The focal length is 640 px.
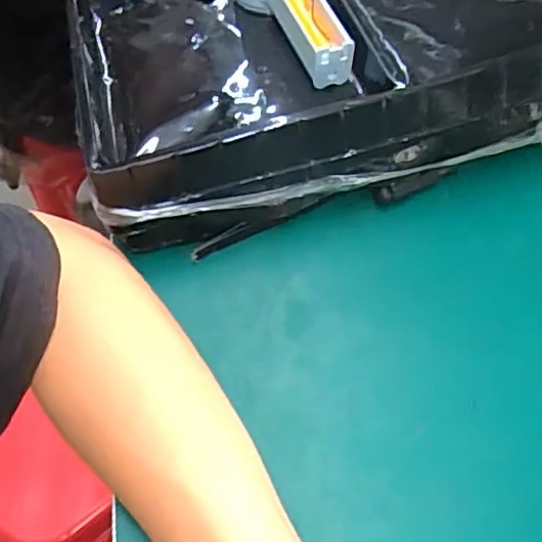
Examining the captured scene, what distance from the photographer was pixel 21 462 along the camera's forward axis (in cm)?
64.7

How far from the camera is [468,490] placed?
0.318m

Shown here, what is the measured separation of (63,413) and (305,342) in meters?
0.135

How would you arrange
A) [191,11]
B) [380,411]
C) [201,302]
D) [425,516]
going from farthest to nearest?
[191,11] → [201,302] → [380,411] → [425,516]

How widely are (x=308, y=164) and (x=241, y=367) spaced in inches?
4.89

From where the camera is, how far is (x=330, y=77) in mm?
412

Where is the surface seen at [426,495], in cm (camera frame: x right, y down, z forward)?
(7.7, 11.1, 31.5)

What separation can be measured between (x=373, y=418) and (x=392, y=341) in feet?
0.157

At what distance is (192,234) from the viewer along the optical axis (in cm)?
39.4

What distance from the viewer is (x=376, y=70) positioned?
41.6cm

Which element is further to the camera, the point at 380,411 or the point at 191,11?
the point at 191,11

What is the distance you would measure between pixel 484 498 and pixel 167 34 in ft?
1.236

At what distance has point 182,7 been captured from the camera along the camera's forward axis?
1.619ft

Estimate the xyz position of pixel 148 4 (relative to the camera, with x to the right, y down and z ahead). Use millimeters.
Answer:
(-96, -210, 502)

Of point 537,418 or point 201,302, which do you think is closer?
point 537,418

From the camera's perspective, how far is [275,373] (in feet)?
1.148

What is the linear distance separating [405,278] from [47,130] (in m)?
0.656

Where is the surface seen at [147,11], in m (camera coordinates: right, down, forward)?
(-0.096, -0.203, 0.498)

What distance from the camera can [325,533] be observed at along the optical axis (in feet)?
0.980

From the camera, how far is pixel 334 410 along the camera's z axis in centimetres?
33.8

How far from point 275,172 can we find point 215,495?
18.9 centimetres

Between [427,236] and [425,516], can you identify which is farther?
[427,236]

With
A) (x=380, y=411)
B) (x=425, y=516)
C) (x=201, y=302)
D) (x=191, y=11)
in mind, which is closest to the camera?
(x=425, y=516)
